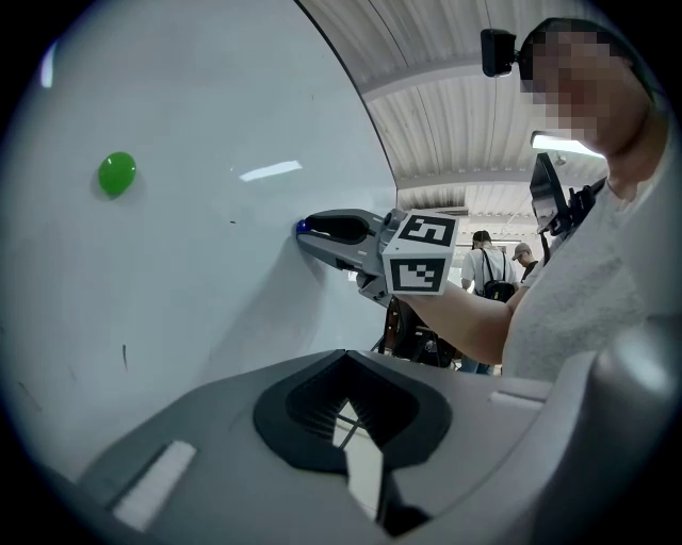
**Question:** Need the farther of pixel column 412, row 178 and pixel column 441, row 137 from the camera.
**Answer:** pixel column 412, row 178

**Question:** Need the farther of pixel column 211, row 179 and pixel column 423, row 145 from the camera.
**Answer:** pixel column 423, row 145

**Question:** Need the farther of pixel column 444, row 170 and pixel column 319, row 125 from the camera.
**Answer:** pixel column 444, row 170

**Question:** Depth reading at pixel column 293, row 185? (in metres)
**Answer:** about 0.22 metres

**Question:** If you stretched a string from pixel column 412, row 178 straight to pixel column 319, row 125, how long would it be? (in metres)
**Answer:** about 3.00 metres

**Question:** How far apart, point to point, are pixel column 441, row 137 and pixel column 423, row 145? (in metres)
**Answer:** about 0.28 metres

